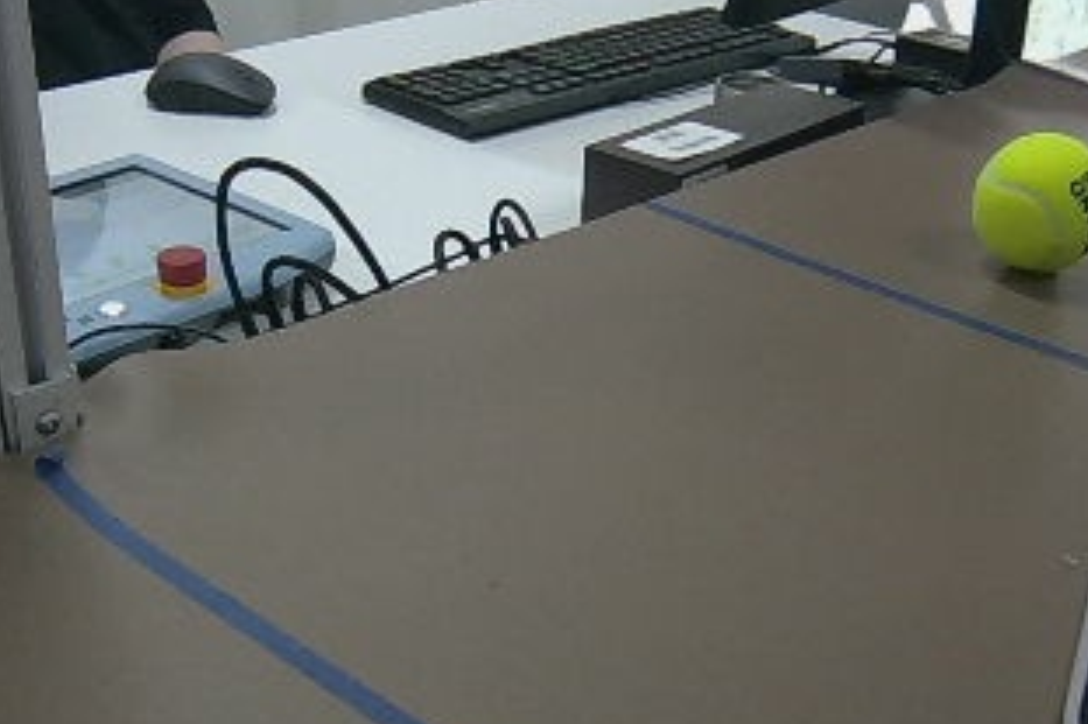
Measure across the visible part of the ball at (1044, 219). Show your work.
Actual size ≈ 6.7 cm
Edge pixels: (1044, 134), (1044, 271)
Size in the image = 271 - 134 = 137 px
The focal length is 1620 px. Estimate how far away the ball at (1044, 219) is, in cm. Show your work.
Depth = focal length × actual size / size in the image = 1620 × 6.7 / 137 = 79.2 cm
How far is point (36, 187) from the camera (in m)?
0.584
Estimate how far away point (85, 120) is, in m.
1.291
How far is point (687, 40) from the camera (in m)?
1.524
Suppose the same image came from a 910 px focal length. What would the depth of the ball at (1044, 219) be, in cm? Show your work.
Depth = focal length × actual size / size in the image = 910 × 6.7 / 137 = 44.5 cm
